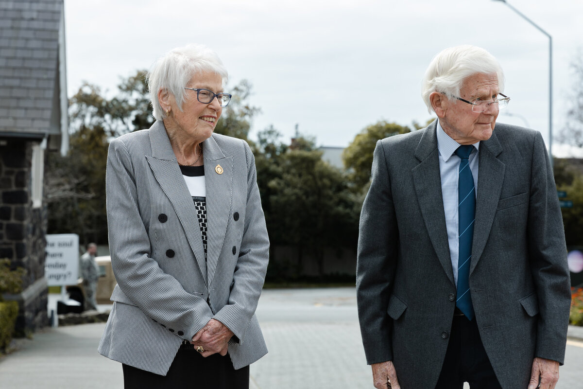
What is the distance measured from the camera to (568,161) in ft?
136

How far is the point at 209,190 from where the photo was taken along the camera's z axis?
9.66 ft

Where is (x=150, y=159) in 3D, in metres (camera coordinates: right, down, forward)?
(-0.60, -0.15, 2.95)

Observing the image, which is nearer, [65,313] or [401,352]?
[401,352]

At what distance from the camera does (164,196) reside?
9.43 feet

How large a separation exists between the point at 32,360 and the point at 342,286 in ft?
90.0

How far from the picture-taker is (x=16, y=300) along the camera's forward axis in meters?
11.3

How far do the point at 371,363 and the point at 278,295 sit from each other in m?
25.9

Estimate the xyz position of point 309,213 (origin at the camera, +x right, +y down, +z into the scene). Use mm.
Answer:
(963, 1042, 37938)

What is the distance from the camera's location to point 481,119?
9.27 ft

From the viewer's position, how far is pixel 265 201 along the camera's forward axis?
39.2 metres

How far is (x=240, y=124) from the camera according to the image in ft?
106

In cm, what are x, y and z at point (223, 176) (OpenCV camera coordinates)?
(-29, -8, 302)

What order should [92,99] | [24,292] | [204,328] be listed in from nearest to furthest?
[204,328] < [24,292] < [92,99]

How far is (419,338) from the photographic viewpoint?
286 centimetres

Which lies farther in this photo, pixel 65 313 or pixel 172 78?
pixel 65 313

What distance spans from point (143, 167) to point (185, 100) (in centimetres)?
33

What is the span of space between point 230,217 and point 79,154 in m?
35.6

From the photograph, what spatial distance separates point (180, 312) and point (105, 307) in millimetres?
19658

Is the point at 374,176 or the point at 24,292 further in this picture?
the point at 24,292

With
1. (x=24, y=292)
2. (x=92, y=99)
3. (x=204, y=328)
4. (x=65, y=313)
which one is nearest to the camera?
(x=204, y=328)

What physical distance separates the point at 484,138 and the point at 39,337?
10839mm

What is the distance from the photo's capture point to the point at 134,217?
283 centimetres
